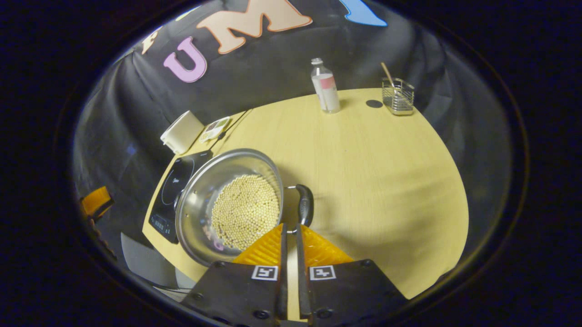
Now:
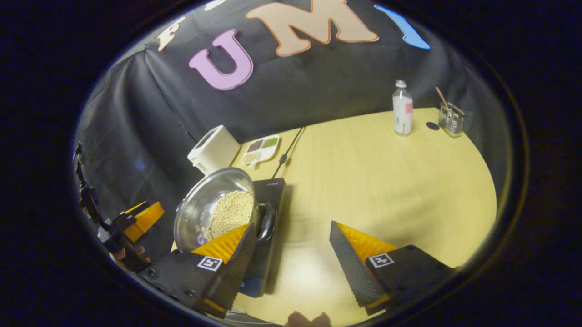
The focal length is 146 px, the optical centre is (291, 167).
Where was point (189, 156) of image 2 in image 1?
[161, 137]
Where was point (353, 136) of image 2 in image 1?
[282, 115]
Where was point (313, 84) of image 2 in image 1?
[253, 72]
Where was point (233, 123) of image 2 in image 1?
[199, 108]
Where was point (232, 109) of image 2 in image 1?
[197, 97]
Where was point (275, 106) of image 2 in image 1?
[227, 93]
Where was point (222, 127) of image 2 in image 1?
[188, 112]
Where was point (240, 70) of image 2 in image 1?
[198, 67]
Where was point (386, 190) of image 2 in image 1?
[282, 160]
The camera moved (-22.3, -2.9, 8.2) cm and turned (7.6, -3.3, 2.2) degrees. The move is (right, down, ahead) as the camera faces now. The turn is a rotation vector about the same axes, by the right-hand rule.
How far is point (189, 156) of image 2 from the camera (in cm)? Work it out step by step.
Same point in image 1: (161, 137)
Lens distortion: too large to triangulate
Estimated depth ≈ 48.4 cm
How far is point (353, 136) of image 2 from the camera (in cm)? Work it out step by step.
Same point in image 1: (282, 115)
Lens distortion: too large to triangulate
Estimated depth ≈ 45.5 cm
